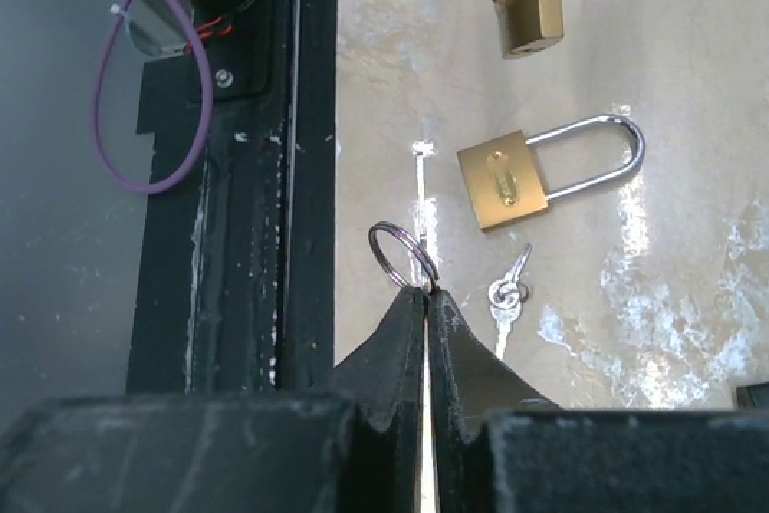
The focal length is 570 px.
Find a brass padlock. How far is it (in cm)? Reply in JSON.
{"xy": [502, 180], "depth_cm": 35.9}
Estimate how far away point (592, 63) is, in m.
0.382
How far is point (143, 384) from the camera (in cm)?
38.7
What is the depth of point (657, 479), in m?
0.031
